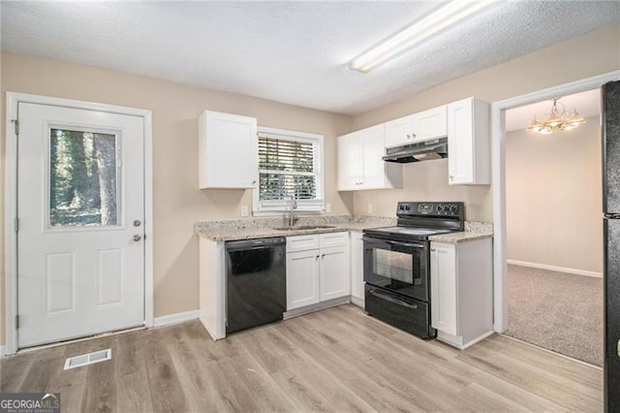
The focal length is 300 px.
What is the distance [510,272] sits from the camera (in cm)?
513

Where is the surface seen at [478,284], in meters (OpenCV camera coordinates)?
(1.54, 0.71, 2.73)

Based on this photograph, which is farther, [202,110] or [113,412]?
[202,110]

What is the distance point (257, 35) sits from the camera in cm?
231

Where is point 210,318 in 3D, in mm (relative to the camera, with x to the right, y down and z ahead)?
(-973, 1097, 2926)

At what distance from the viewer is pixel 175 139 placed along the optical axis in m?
3.19

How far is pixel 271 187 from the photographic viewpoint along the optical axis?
3.87m

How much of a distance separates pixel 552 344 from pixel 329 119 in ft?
11.6

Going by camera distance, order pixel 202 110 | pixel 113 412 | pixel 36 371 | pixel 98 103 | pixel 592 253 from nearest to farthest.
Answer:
pixel 113 412
pixel 36 371
pixel 98 103
pixel 202 110
pixel 592 253

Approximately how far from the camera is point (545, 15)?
6.86 ft

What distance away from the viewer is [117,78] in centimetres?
290

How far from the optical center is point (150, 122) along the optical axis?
304 cm

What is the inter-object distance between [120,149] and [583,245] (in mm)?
6744

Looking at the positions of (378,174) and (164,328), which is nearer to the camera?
(164,328)

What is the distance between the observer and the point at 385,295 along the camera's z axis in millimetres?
3094

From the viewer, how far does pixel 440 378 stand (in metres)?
2.12

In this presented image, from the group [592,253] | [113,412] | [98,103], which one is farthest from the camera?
[592,253]

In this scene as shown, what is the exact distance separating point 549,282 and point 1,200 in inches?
258

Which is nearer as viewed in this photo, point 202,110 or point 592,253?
point 202,110

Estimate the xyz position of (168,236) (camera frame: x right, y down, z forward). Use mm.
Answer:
(-1487, 309, 3127)

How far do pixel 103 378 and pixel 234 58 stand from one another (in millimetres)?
2747

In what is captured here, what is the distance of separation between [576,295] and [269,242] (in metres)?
4.01

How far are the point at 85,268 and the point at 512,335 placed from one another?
158 inches
